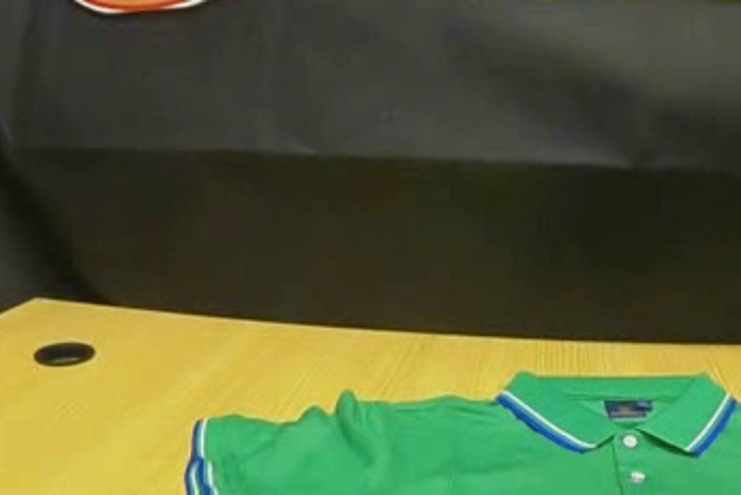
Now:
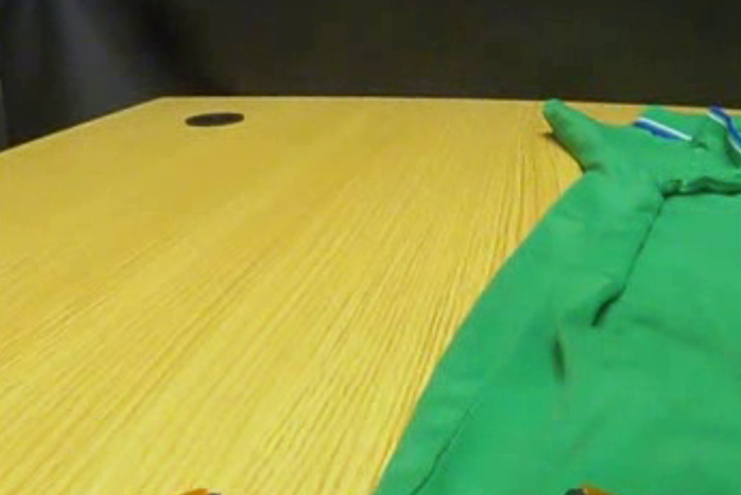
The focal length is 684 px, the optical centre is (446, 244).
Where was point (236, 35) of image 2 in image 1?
[105, 240]
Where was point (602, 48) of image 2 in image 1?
[483, 283]
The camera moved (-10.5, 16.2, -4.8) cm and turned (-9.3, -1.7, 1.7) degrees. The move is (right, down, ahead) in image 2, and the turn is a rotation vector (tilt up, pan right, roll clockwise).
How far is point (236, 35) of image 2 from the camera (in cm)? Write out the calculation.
Match in image 1: (105, 240)
Lens distortion: too large to triangulate
Estimated depth: about 69.1 cm
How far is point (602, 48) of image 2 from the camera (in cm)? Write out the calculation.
Match in image 1: (483, 283)
Lens distortion: too large to triangulate
Estimated depth: about 64.2 cm
